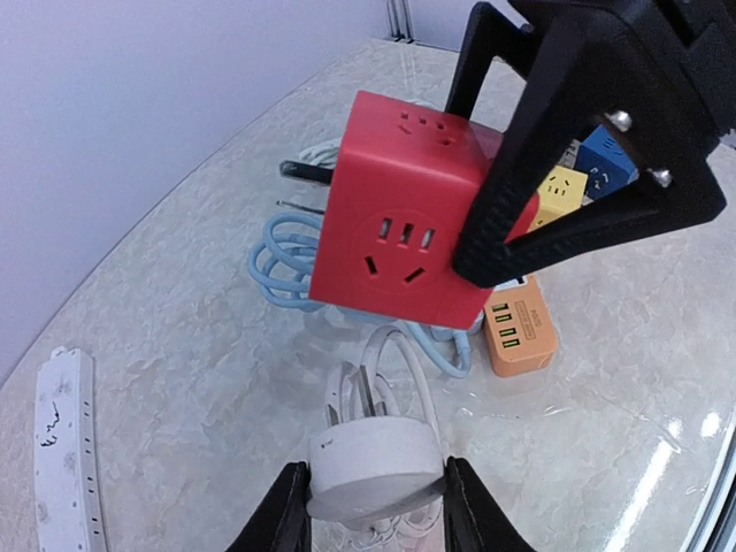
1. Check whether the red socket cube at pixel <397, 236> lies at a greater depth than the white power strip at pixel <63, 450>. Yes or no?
No
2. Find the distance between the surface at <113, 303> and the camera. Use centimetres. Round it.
Roughly 44cm
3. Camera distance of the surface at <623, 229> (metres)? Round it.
Roughly 0.09m
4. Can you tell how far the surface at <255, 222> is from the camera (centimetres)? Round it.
Roughly 46cm
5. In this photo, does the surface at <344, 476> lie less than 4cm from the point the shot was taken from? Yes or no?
No
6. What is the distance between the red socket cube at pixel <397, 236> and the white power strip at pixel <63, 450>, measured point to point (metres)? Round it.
Roughly 0.41m
